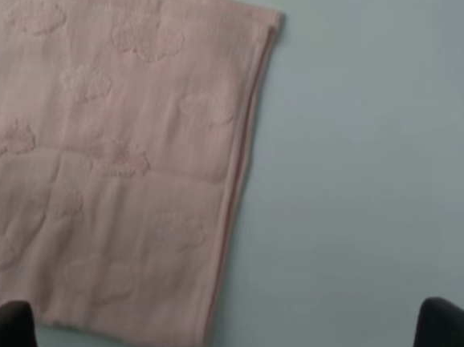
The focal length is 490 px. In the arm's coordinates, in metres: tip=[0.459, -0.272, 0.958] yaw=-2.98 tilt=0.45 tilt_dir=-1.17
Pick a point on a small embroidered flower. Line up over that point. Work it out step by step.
Small embroidered flower: pixel (33, 16)
Where the gripper would land: (238, 246)
Offset right in the picture ≈ -0.152 m
Offset up in the picture ≈ 0.169 m
Picture right, in the arm's axes = (cos(yaw), sin(yaw)) = (cos(-2.98), sin(-2.98)) = (-0.987, -0.161)
Picture up, in the arm's axes = (-sin(yaw), cos(yaw)) = (0.161, -0.987)
Move = offset right · picture right + offset up · picture up = -0.152 · (-0.987, -0.161) + 0.169 · (0.161, -0.987) = (0.177, -0.142) m
Target = tip + move = (0.459, -0.272) + (0.177, -0.142) = (0.636, -0.414) m
Length of the move = √(0.177² + (-0.142)²) = 0.227 m
Lined up to begin with (within 0.02 m)? 0.227 ≥ 0.02, so no
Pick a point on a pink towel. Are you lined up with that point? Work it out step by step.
Pink towel: pixel (103, 110)
Where the gripper would land: (238, 246)
Offset right in the picture ≈ -0.098 m
Offset up in the picture ≈ 0.098 m
Picture right, in the arm's axes = (cos(yaw), sin(yaw)) = (cos(-2.98), sin(-2.98)) = (-0.987, -0.161)
Picture up, in the arm's axes = (-sin(yaw), cos(yaw)) = (0.161, -0.987)
Move = offset right · picture right + offset up · picture up = -0.098 · (-0.987, -0.161) + 0.098 · (0.161, -0.987) = (0.113, -0.081) m
Target = tip + move = (0.459, -0.272) + (0.113, -0.081) = (0.572, -0.353) m
Length of the move = √(0.113² + (-0.081)²) = 0.139 m
Lined up (within 0.02 m)? 0.139 ≥ 0.02, so no
